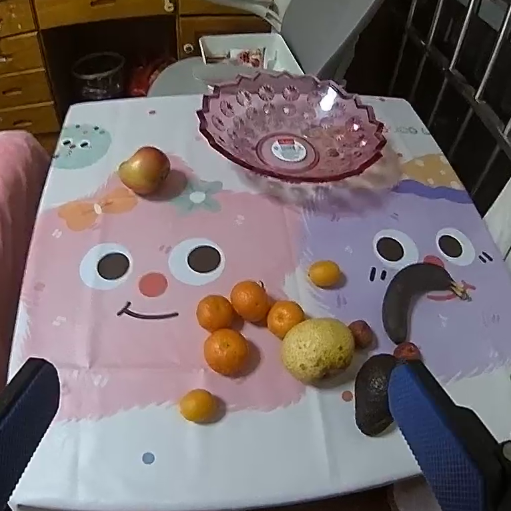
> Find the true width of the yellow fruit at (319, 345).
7.3cm
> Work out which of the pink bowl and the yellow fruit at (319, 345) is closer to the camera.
the yellow fruit
